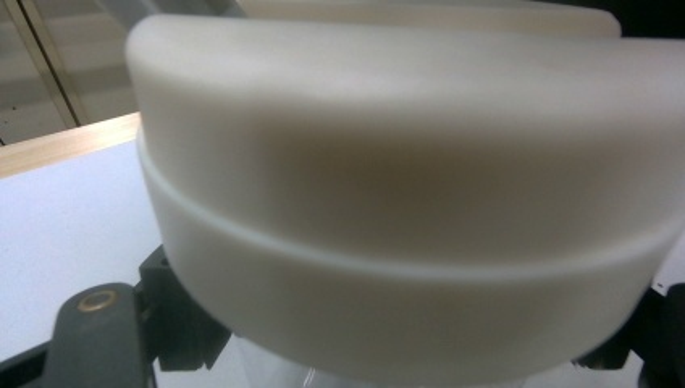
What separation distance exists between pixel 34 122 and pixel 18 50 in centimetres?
20.6

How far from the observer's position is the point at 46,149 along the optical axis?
0.283 m

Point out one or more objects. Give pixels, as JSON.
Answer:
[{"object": "cream-white round container", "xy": [404, 201]}]

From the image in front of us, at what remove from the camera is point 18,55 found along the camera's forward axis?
0.988m

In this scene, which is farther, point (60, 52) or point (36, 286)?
point (60, 52)

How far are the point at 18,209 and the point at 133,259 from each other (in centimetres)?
8.5

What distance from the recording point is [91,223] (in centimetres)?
18.2

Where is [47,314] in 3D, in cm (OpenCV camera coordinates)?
(-11.9, 4.8, 14.0)

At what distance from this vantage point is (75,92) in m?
1.125

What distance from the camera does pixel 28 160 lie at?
0.886ft

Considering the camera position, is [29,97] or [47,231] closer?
[47,231]

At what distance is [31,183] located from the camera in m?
0.209

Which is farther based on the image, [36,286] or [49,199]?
[49,199]

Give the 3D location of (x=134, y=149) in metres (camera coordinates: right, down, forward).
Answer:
(-0.145, -0.031, 0.244)

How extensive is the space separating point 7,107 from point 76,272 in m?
1.240

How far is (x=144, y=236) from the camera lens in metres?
0.177

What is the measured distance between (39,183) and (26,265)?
7.4 cm

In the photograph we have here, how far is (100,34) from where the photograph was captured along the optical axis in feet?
3.653
